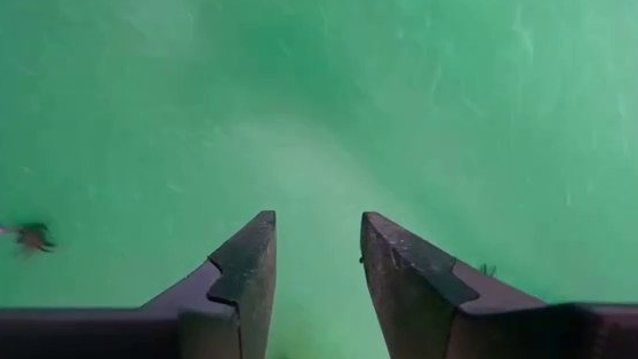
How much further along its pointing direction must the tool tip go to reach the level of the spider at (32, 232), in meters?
That'd be 0.129 meters.
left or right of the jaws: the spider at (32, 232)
For the spider at (32, 232), it's left.
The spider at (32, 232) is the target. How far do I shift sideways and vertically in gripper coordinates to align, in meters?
It's 0.193 meters to the left and 0.074 meters down.
